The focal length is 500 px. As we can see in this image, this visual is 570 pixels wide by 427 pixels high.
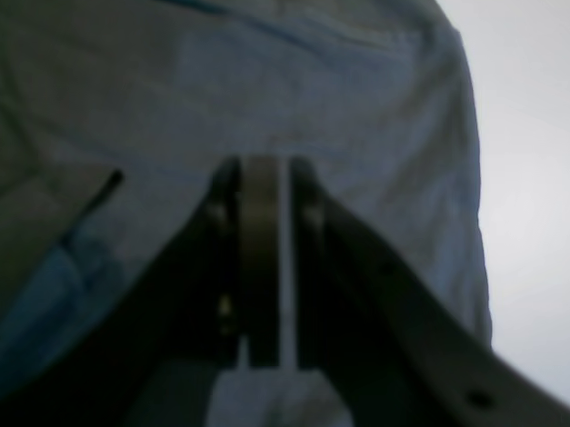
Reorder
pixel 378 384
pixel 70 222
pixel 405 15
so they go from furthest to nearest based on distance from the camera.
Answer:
1. pixel 405 15
2. pixel 70 222
3. pixel 378 384

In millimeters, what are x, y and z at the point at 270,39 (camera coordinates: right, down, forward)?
(-5, -57, 166)

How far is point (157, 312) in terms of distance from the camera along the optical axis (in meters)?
0.072

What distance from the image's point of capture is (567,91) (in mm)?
243

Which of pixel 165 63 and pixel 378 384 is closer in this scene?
pixel 378 384

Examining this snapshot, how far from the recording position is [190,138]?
151 millimetres

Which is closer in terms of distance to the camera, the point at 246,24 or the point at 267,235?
the point at 267,235

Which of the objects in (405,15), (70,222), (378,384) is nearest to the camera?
(378,384)

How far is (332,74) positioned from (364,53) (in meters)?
0.016

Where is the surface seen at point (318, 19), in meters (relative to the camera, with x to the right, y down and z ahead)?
(0.011, -0.067, 0.175)

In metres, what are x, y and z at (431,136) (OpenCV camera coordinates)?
(0.055, -0.029, 0.189)

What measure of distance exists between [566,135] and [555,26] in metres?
0.056

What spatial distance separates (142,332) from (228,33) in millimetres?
119

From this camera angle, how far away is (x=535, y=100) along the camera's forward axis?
233 mm

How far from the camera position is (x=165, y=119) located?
0.488ft

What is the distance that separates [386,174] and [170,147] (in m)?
0.077

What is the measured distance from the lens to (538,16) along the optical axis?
9.64 inches

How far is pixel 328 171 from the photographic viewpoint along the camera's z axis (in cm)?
16.9

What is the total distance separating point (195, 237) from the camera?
8.9cm

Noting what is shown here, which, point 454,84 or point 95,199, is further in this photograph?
point 454,84

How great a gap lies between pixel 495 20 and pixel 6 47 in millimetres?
201

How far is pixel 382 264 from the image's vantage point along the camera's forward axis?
82 millimetres

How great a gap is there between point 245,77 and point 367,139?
0.048 meters
